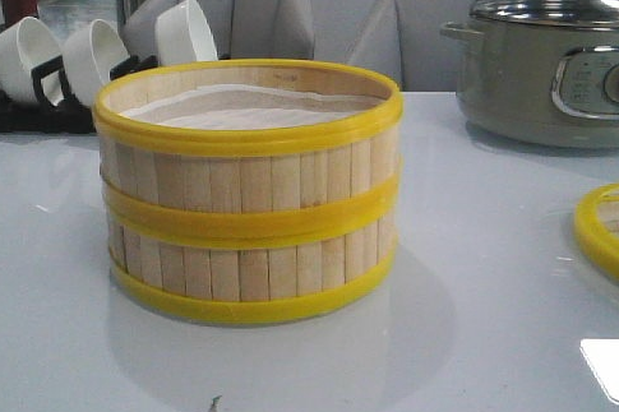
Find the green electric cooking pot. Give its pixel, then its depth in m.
(559, 86), 0.642 m
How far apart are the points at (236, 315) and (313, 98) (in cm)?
22.9
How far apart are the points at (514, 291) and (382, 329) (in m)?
0.11
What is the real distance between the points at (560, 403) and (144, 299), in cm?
26.0
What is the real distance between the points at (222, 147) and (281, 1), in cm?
124.0
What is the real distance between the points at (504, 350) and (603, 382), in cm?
5.5
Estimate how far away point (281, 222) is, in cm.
37.7
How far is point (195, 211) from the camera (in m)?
0.38
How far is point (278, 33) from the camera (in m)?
1.50
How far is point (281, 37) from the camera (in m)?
1.48
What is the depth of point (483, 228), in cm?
53.3
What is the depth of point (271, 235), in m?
0.38
